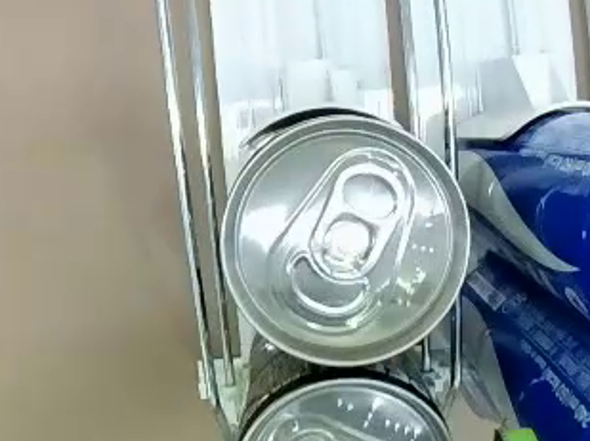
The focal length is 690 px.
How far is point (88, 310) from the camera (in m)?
0.278
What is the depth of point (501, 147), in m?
0.192
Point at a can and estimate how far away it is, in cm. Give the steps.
Position in the image: (346, 228)
Opposite edges: (305, 358), (383, 123)
Span in pixels = sqrt((383 - 305)^2 + (358 - 123)^2) = 248 px
Actual span ≈ 5.1 cm
Distance = focal length * actual span / span in pixels = 690 * 5.1 / 248 = 14.2 cm
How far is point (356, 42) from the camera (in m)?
0.243
